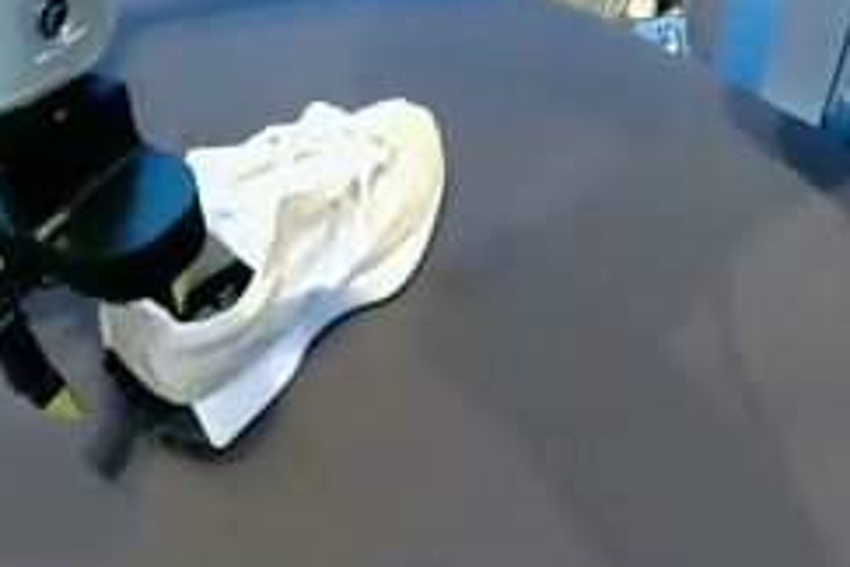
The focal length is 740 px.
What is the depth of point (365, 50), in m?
0.67
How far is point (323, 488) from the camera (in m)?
0.43
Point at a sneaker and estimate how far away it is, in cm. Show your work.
Pixel: (330, 201)
Edges: (199, 152), (343, 314)
Size in the image = √((343 - 199)² + (314 - 152)²) = 217 px
Real size ≈ 13.5 cm
Distance from the camera = focal length × real size / size in the image = 740 × 13.5 / 217 = 46.0 cm
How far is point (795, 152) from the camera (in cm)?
51.6
